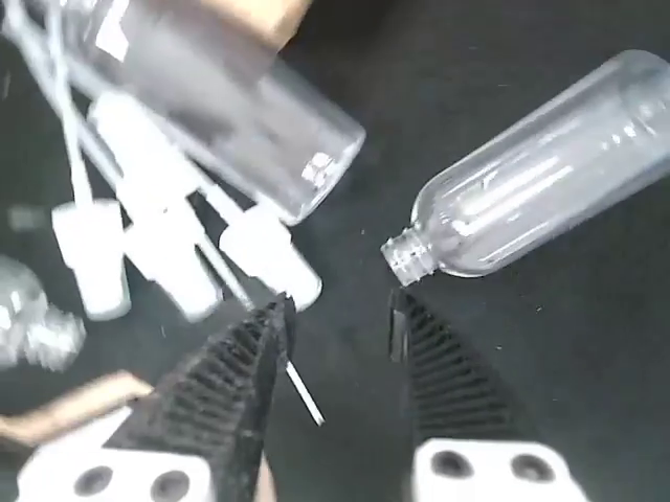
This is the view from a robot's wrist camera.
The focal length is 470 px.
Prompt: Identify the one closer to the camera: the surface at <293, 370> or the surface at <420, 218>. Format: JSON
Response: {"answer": "surface at <420, 218>"}

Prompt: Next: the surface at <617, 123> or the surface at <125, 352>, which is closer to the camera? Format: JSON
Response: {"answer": "surface at <617, 123>"}

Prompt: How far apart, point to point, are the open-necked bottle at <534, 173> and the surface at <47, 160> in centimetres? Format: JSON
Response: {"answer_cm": 18.2}

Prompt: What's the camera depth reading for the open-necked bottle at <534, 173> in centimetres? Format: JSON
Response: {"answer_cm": 16.8}

